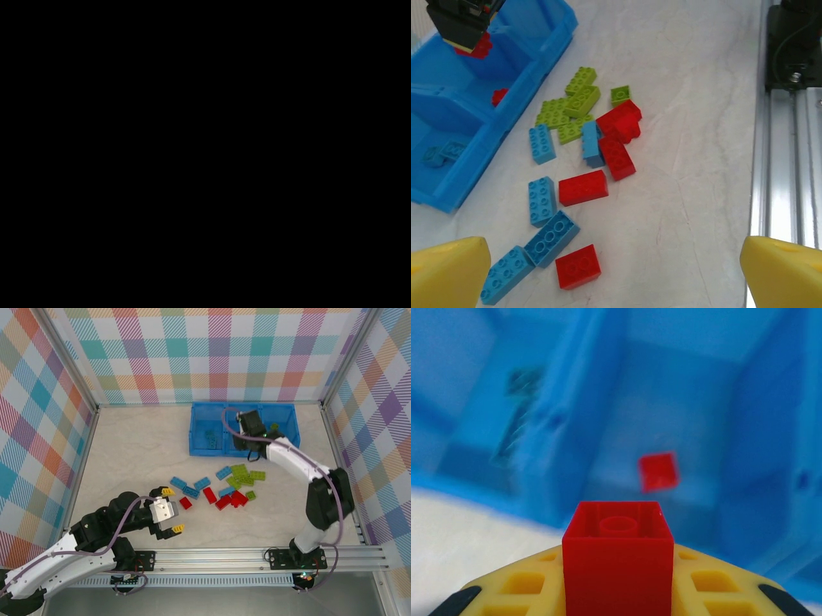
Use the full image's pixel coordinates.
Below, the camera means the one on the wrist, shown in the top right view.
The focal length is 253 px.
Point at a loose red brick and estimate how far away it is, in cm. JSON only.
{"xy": [578, 266], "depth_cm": 27.6}
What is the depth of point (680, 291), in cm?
25.7
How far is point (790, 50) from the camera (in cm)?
36.9
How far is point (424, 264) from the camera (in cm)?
6.9
